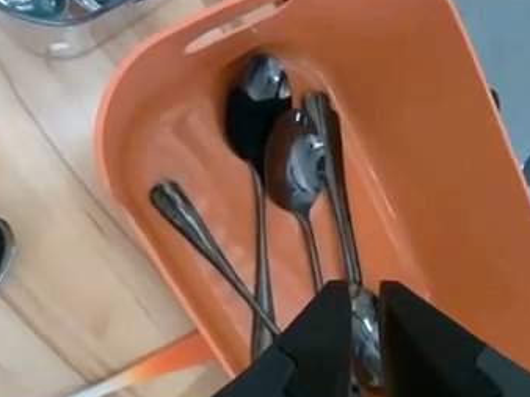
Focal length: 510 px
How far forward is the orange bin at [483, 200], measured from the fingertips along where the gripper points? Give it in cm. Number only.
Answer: 19.6
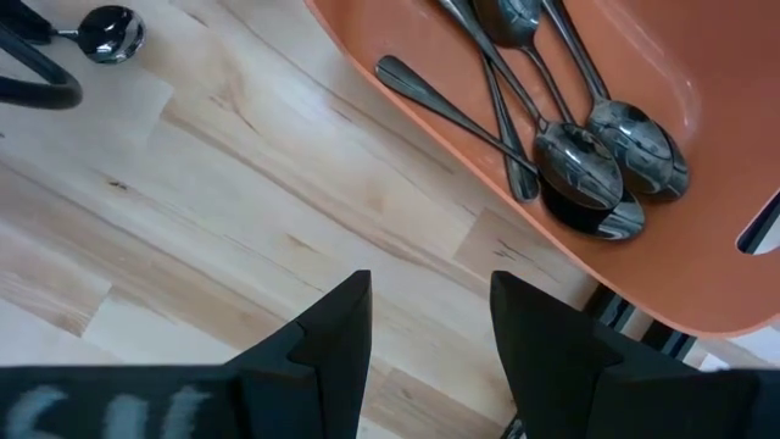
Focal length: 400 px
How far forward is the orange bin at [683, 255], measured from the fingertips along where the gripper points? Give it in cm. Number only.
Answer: 11.4
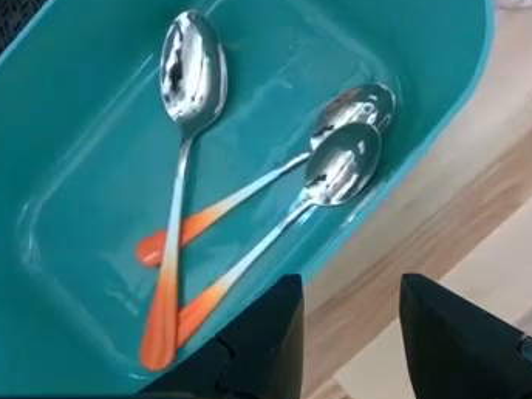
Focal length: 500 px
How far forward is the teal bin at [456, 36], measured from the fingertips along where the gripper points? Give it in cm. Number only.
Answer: 10.9
